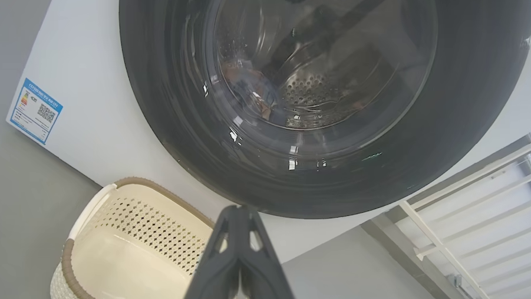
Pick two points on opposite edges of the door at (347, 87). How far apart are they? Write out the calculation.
Physical size ~ 45.2 cm
Edge pixels: (132, 87), (514, 87)
Apparent size = 514 - 132 = 382 px
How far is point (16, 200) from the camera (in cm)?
45.5
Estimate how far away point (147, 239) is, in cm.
55.0
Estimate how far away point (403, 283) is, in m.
1.398
